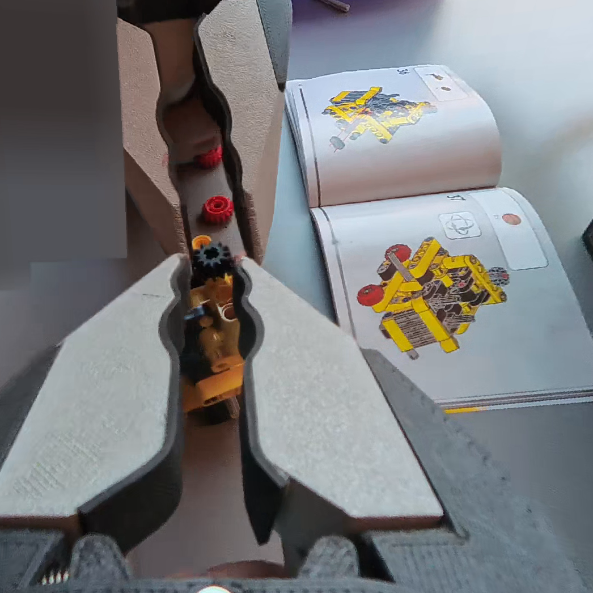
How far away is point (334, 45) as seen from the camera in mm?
352

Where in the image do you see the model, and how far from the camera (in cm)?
(210, 348), 15.9 cm

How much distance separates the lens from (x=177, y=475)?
76 millimetres

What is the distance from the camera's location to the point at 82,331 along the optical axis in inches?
3.63

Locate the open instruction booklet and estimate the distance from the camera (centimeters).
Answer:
[452, 289], 22.2 centimeters

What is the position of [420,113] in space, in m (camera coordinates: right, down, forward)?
(0.064, -0.102, 0.275)

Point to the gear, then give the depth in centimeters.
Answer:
[210, 257], 15.1 centimeters

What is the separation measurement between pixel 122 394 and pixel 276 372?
0.098 feet

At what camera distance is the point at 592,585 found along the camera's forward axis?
17.0 centimetres

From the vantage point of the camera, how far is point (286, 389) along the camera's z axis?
0.09m

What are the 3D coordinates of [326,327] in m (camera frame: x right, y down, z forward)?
(0.005, 0.007, 0.105)

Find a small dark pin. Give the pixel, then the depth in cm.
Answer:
(329,0), 37.9 cm

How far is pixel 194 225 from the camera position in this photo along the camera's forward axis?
0.826 feet

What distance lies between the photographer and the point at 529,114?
30.8 centimetres

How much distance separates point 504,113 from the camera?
0.31 metres
